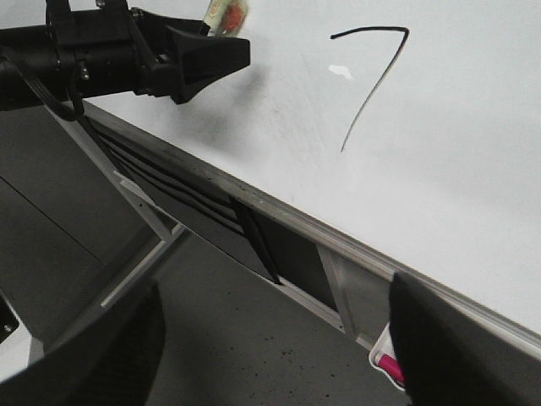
Question: Does the whiteboard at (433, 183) lie closer than 100 millimeters to the tips of the claw?
Answer: no

